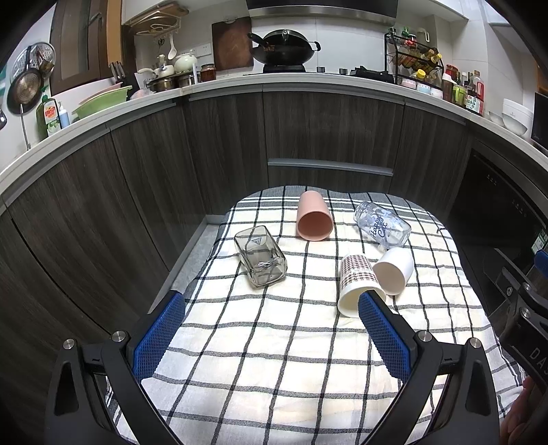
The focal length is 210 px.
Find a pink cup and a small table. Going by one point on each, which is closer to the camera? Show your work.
Pink cup: pixel (313, 221), depth ≈ 44.6 cm
Small table: pixel (228, 342), depth ≈ 27.5 cm
Compare the depths: 27.5 < 44.6
Closer: small table
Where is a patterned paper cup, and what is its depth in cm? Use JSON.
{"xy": [358, 284], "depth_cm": 26.8}
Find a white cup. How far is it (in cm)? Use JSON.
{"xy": [394, 270], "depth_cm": 29.2}
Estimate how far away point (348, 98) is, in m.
0.678
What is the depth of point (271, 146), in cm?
88.5
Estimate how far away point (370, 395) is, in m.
0.196
